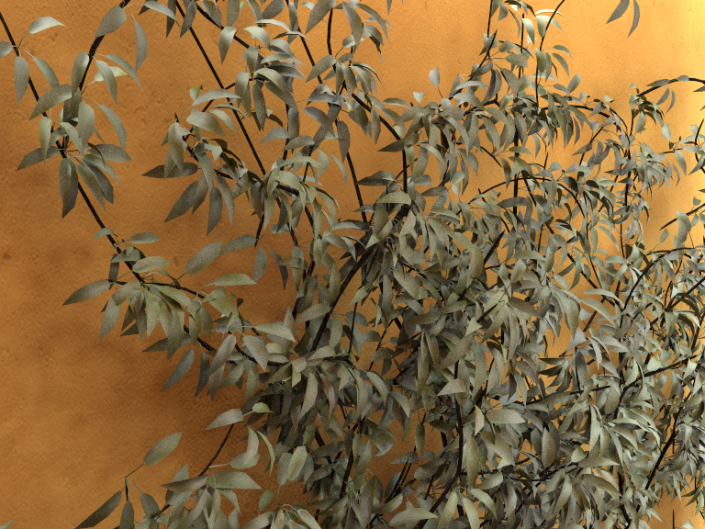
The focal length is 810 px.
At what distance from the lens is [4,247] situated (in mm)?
1390

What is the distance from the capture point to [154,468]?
5.14ft

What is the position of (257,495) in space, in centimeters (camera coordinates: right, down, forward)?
(-20, 49, 171)

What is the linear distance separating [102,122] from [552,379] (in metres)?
1.45

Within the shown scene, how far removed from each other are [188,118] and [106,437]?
0.65m

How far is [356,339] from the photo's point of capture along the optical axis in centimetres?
153

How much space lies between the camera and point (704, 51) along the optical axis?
2.82m

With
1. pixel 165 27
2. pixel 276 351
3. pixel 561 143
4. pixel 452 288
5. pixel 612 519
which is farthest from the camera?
pixel 561 143

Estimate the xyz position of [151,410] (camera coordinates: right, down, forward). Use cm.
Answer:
(-38, 28, 156)

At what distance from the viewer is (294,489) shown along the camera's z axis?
1771 mm

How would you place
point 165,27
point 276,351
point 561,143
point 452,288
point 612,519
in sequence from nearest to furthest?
1. point 276,351
2. point 165,27
3. point 452,288
4. point 612,519
5. point 561,143

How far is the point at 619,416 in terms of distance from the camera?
5.95 ft

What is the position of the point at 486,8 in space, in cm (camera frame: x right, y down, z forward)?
(35, -67, 213)

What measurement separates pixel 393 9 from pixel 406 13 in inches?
1.6

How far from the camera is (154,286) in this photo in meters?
1.36

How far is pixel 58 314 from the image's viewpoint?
145cm

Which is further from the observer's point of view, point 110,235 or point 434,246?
point 434,246

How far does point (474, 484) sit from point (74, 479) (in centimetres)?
80

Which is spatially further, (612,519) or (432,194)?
(612,519)

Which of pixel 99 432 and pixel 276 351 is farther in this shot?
pixel 99 432

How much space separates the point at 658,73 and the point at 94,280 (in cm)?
198

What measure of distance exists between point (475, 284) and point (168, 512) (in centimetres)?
77

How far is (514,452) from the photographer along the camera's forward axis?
5.52 feet
